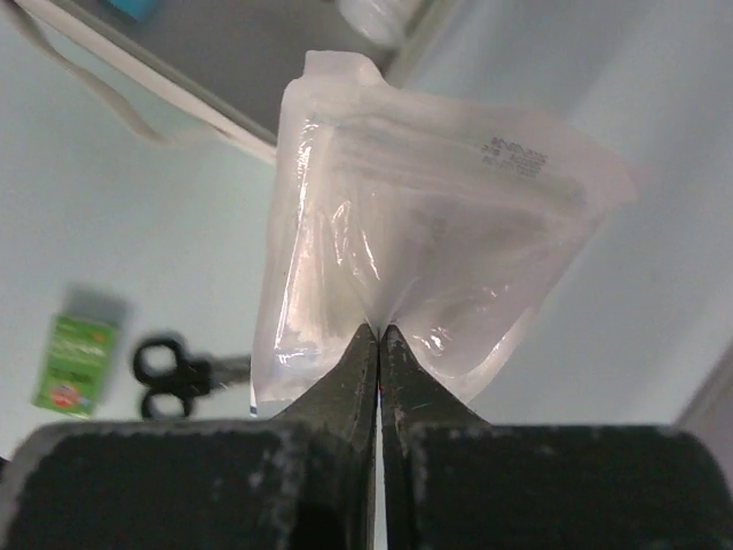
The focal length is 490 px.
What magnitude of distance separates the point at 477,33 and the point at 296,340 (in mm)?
290

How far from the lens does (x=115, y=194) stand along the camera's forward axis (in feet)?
1.020

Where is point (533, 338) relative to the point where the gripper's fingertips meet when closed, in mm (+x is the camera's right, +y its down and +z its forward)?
(126, 32, 228)

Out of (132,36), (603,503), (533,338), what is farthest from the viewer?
(533,338)

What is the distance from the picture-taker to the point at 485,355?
0.153 metres

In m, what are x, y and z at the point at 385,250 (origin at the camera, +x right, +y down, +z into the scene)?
(0.005, -0.006, 0.130)

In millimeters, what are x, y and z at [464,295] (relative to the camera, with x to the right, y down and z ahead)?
(28, 6, 141)

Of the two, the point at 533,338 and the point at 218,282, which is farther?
the point at 533,338

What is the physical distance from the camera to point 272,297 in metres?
0.136

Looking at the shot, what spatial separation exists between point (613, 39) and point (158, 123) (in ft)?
1.073

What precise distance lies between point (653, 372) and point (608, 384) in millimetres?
43

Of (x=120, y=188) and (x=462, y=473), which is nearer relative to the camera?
(x=462, y=473)

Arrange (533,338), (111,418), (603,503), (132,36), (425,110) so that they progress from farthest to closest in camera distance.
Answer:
(533,338)
(111,418)
(132,36)
(425,110)
(603,503)

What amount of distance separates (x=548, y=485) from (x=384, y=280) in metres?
0.102

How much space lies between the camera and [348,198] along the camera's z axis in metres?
0.126

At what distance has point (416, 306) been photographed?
13.8cm

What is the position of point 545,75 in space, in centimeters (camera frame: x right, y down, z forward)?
(13.0, -14.5, 35.3)

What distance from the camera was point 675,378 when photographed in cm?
40.9

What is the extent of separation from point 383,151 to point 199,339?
0.250 meters

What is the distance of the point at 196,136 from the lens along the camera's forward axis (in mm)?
315

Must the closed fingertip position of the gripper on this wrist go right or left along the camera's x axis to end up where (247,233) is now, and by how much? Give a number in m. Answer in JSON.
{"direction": "left", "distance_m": 0.082}

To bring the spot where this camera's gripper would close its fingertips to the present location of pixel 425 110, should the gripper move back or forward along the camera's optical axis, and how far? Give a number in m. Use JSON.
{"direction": "back", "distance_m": 0.026}

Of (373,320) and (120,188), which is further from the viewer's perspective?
(120,188)

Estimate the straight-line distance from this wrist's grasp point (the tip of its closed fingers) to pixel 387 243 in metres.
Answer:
0.033

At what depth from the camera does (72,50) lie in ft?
0.972

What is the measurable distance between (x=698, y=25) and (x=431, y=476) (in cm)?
46.8

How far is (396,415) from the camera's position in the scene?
0.079m
